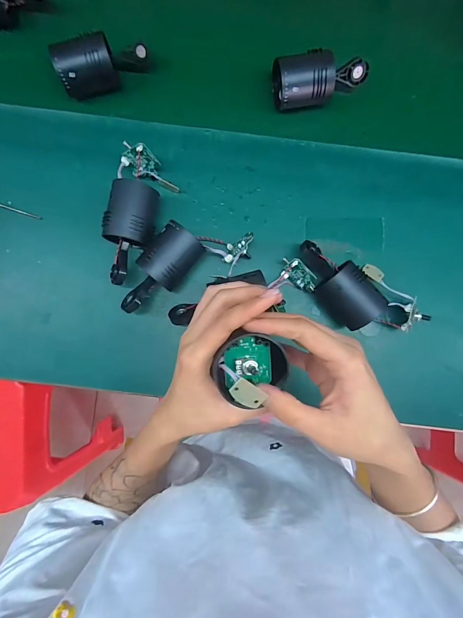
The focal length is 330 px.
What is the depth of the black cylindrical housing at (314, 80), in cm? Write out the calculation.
Edges: (271, 84), (369, 69)
Actual size ≈ 12.1 cm
Size in pixels = √((369 − 271)² + (84 − 69)²) = 99 px
Depth = focal length × actual size / size in pixels = 330 × 12.1 / 99 = 40.3 cm
